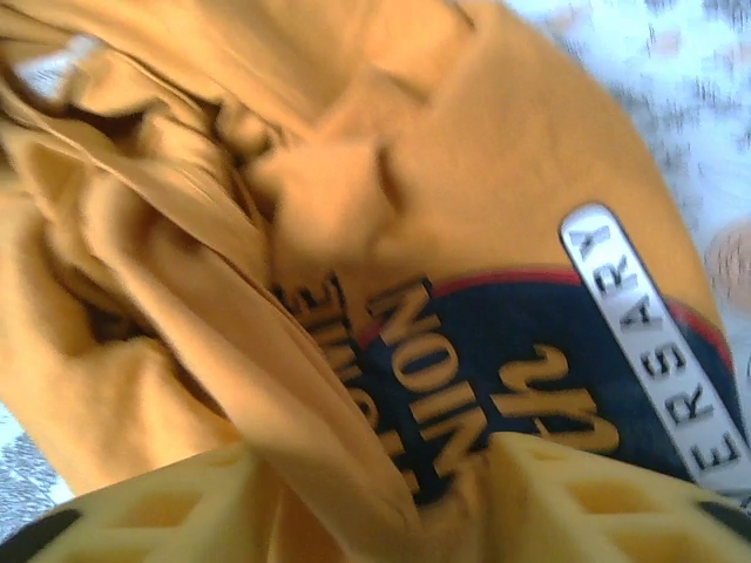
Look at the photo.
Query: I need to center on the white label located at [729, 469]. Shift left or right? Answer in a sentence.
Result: Horizontally, the white label located at [729, 469] is offset from the gripper to the right.
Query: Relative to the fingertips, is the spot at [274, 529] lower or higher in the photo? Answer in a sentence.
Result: In the photo, the spot at [274, 529] appears lower than the fingertips.
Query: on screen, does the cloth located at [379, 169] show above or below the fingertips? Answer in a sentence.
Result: The cloth located at [379, 169] appears above the fingertips in the image.
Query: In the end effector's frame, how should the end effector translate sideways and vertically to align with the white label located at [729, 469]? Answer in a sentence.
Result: Aligning the claw with the white label located at [729, 469] in the gripper frame takes 9.8 centimeters right and 3.0 centimeters down.
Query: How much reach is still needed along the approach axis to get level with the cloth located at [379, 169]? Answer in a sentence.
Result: To be level with the cloth located at [379, 169], the gripper must still advance 7.5 centimeters.
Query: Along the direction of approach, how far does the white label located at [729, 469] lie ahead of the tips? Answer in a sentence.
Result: The forward offset of the white label located at [729, 469] from the gripper's fingertips along the tool axis is 2.3 centimeters.
